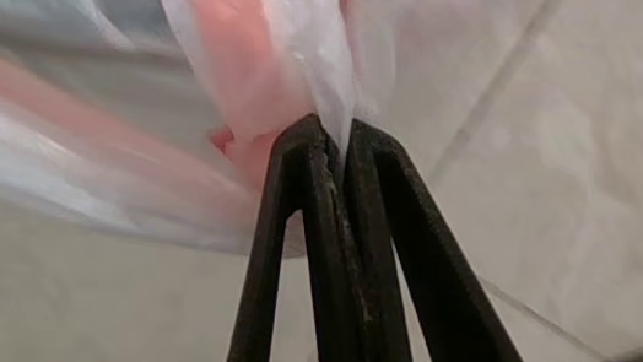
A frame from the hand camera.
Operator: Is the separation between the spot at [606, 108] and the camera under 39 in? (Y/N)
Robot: Y
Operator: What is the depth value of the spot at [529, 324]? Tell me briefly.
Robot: Looks like 17.0 in.
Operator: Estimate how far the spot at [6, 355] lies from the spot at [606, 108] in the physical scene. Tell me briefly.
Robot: Looks like 13.5 in.
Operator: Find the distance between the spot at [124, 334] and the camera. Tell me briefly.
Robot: 16.5 in or so.
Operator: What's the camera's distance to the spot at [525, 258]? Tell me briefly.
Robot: It's about 16.8 in away.
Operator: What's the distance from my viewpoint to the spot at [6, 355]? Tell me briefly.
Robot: Roughly 16.4 in from the viewpoint.
